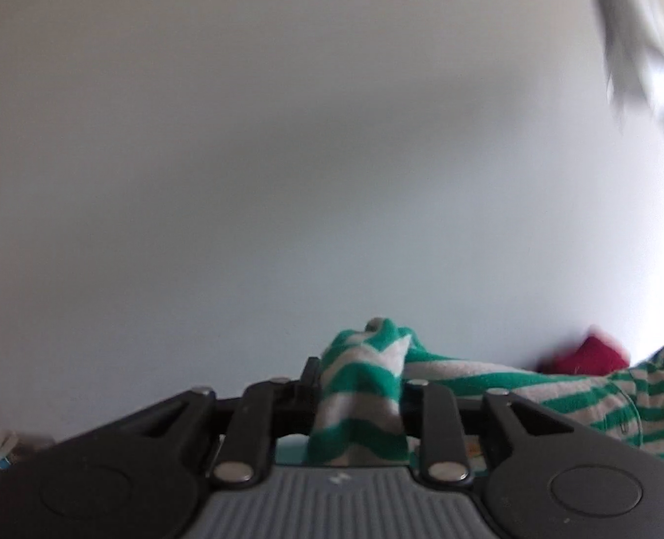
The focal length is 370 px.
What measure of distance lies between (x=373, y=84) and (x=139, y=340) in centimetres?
60.4

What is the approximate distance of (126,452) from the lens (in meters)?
0.060

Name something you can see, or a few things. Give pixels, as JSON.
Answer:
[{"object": "green-and-white striped garment", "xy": [503, 378]}]

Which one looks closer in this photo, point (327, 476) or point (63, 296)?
point (327, 476)

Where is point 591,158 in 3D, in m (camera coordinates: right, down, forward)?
(0.507, -0.227, 0.567)

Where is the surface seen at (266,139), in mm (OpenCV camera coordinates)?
(-105, -207, 554)

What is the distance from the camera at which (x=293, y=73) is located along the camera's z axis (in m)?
0.538

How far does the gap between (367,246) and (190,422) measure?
0.524 metres

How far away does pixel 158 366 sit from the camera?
2.000 ft

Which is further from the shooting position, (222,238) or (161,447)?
(222,238)

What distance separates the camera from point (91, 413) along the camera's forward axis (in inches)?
24.43

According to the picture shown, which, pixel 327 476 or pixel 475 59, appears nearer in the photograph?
pixel 327 476

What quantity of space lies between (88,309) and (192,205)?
0.966 ft

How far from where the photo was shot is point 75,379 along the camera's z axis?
604mm

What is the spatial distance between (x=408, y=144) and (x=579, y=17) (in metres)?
0.553

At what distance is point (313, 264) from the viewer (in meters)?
0.589

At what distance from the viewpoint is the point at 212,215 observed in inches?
22.38

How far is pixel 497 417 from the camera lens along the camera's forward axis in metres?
0.079
